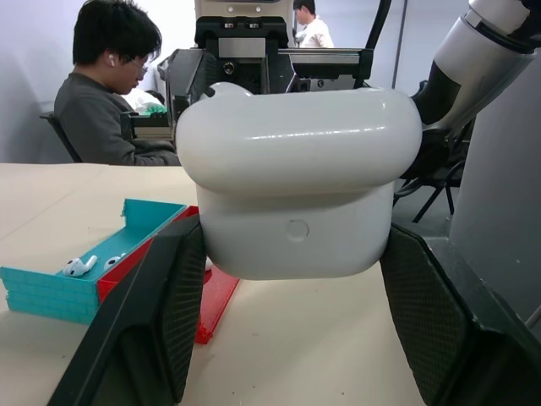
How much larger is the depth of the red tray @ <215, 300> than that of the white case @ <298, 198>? 19.1 centimeters.
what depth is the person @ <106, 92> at 90.8 centimeters.
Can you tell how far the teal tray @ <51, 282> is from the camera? 24.2 centimeters.
